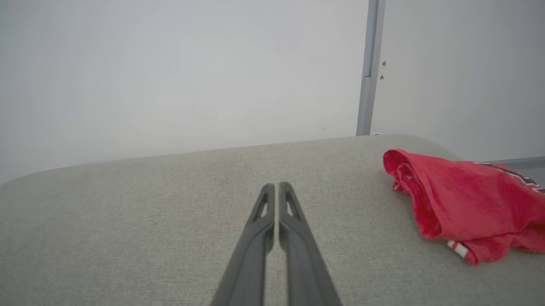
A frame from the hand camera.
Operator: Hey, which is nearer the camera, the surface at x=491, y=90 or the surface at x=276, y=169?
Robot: The surface at x=276, y=169 is in front.
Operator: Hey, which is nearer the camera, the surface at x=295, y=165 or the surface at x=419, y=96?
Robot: The surface at x=295, y=165 is in front.
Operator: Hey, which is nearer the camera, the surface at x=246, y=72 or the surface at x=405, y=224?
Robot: The surface at x=405, y=224 is in front.
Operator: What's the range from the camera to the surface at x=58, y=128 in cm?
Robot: It's about 58 centimeters away.
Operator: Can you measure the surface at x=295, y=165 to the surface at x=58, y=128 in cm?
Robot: Looks like 70 centimeters.
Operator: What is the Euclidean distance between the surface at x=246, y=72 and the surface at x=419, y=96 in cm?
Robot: I get 52 centimeters.
